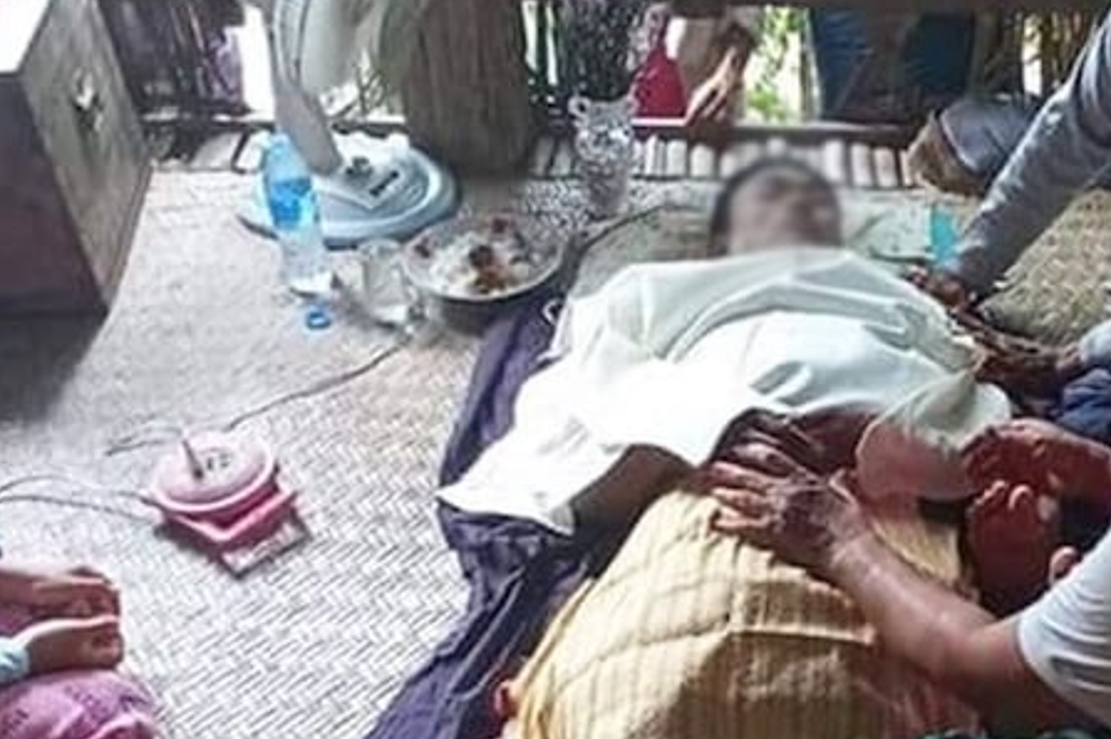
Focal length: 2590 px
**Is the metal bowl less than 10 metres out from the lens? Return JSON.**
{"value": true}

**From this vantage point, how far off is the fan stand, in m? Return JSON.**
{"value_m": 4.06}

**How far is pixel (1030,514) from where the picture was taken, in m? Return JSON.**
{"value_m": 3.00}

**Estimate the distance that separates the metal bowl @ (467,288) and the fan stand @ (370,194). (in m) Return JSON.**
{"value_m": 0.32}

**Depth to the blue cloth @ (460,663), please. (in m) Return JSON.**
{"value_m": 3.33}

